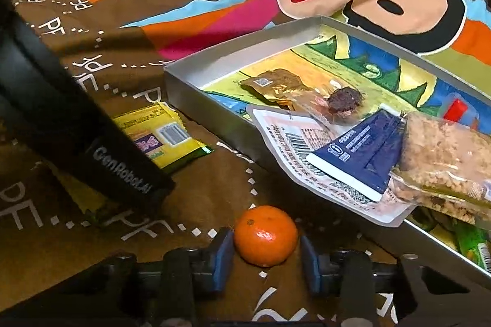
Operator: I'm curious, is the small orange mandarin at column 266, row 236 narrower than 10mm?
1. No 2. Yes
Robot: 1.
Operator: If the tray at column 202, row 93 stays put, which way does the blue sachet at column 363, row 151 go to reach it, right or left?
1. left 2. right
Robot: 1.
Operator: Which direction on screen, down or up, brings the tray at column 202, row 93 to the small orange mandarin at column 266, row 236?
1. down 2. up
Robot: 1.
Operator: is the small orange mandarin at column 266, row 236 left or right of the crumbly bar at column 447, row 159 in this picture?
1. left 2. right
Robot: 1.
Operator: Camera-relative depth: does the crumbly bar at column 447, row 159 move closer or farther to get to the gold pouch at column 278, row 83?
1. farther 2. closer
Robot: 1.
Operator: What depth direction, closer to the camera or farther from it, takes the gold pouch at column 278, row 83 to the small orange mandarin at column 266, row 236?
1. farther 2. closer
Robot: 2.
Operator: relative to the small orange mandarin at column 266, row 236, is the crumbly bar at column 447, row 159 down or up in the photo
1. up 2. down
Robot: 1.
